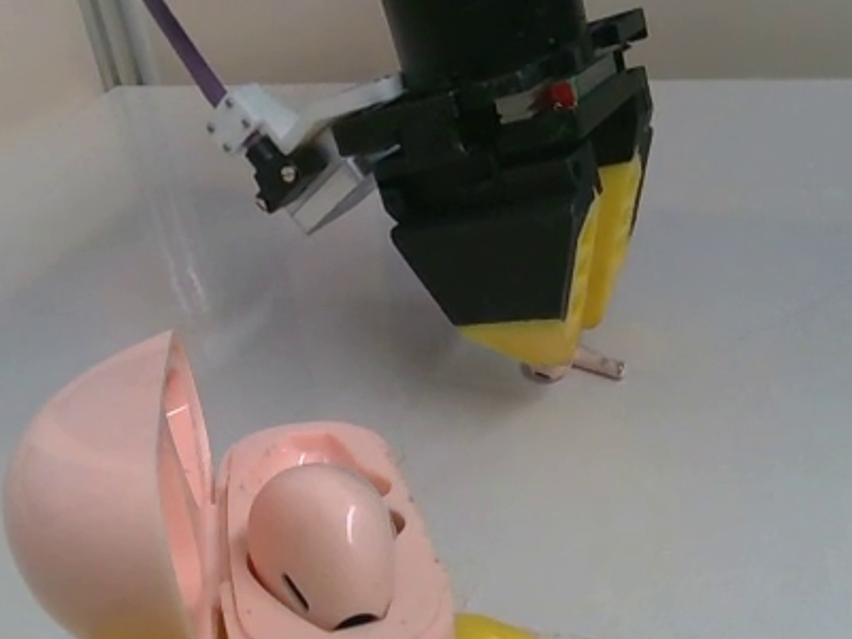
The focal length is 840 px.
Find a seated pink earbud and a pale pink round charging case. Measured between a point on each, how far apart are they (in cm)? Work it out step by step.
Seated pink earbud: pixel (322, 529), depth ≈ 7.0 cm
Pale pink round charging case: pixel (128, 537), depth ≈ 6.3 cm
Gap across the image ≈ 1.4 cm
Depth gap = 7.0 - 6.3 = 0.7 cm
Straight-line distance = √(gap across the image² + depth gap²) = √(1.4² + 0.7²) = 1.6 cm
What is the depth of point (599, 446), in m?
0.267
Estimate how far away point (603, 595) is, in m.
0.219
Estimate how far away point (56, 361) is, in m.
0.361
